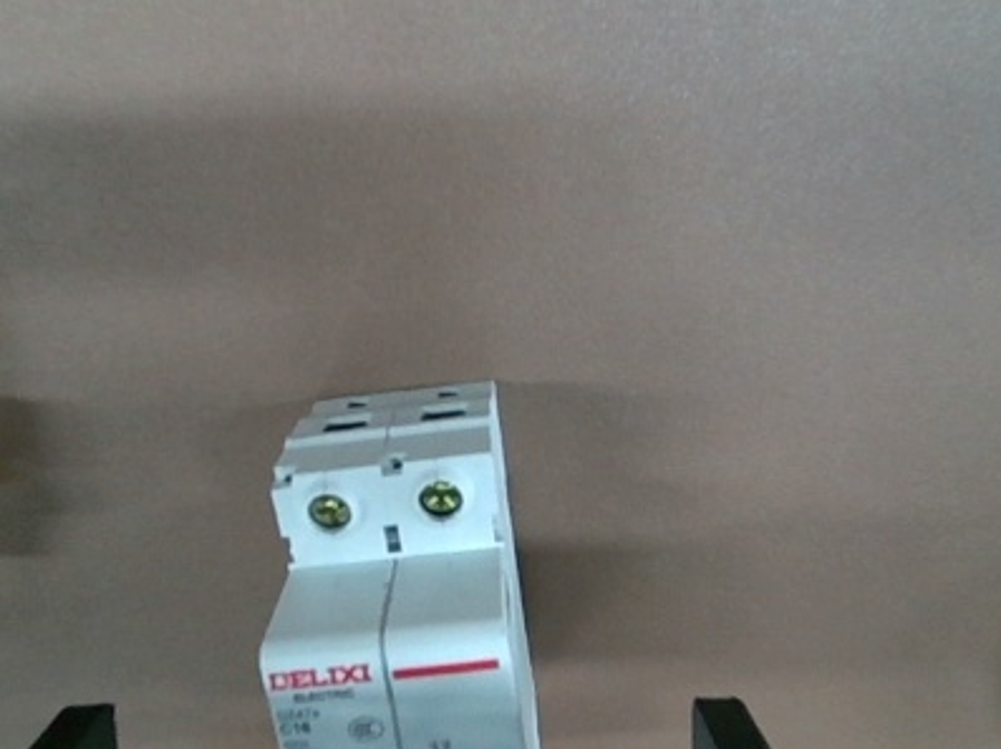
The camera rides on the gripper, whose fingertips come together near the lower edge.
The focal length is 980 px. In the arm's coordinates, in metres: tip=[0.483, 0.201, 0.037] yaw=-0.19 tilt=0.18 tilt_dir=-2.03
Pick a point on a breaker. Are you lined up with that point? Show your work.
Breaker: pixel (402, 654)
Spot straight below the gripper: (405, 719)
Error right in the picture ≈ 0.002 m
Error up in the picture ≈ 0.025 m
Picture right, in the arm's axes = (cos(yaw), sin(yaw)) = (cos(-0.19), sin(-0.19)) = (0.982, -0.189)
Picture up, in the arm's axes = (-sin(yaw), cos(yaw)) = (0.189, 0.982)
Move = error right × picture right + error up × picture up = 0.002 × (0.982, -0.189) + 0.025 × (0.189, 0.982) = (0.007, 0.024) m
New position = tip + move = (0.483, 0.201) + (0.007, 0.024) = (0.490, 0.225) m
Distance to move = √(0.007² + 0.024²) = 0.025 m
Lined up (within 0.02 m)? 0.025 ≥ 0.02, so no
